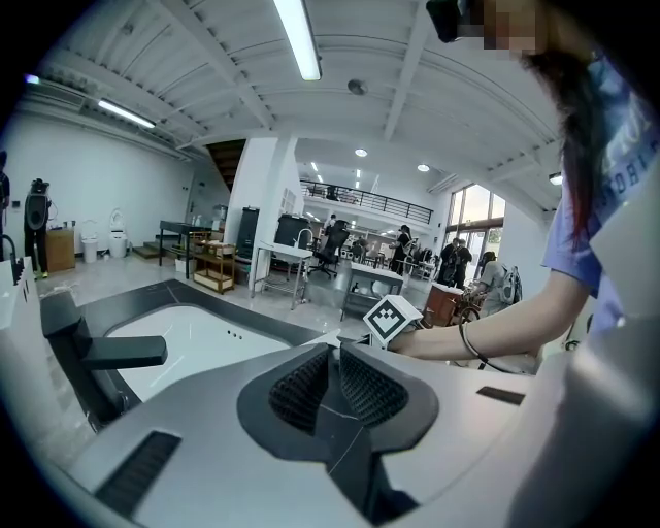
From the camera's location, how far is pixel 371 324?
11.08 inches

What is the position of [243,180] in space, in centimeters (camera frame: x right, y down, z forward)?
(-167.2, -162.7, 251.1)

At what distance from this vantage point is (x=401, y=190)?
16.928 ft

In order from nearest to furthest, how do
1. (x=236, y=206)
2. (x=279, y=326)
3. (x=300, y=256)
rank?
(x=279, y=326)
(x=300, y=256)
(x=236, y=206)

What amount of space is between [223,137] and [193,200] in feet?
8.160

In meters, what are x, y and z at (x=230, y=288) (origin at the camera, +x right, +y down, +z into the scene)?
(-1.567, 0.335, 2.149)

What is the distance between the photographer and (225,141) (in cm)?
247.0

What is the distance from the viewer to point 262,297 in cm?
224.1

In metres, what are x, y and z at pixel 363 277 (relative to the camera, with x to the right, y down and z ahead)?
(0.444, 0.162, 2.173)

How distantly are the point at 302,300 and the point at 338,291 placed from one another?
603 mm

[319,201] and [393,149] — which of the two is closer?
[393,149]

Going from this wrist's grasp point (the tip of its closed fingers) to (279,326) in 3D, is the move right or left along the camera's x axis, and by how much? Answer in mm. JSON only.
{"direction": "left", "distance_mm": 165}

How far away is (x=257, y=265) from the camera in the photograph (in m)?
2.089

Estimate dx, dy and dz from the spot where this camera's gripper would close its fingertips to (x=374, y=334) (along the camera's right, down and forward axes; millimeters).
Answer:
(71, 73, 161)

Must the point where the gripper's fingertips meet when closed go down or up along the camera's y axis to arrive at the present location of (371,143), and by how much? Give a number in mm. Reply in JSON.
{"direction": "up", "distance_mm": 1956}

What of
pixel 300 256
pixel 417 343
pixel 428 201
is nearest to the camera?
pixel 417 343

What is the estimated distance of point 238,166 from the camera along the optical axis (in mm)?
2371

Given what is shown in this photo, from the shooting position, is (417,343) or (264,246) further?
(264,246)

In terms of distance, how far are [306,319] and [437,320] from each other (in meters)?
1.884

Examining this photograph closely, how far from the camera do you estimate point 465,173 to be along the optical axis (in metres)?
1.858

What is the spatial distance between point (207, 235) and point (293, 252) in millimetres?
1634

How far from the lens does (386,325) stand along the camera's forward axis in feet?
0.863

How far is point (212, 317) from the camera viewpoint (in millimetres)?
389

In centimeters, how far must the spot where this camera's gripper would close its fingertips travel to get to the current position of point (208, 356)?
35.5

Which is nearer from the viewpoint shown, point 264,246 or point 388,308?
point 388,308

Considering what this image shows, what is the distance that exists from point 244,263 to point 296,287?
1.221 meters

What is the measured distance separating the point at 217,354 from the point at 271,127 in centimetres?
319.4
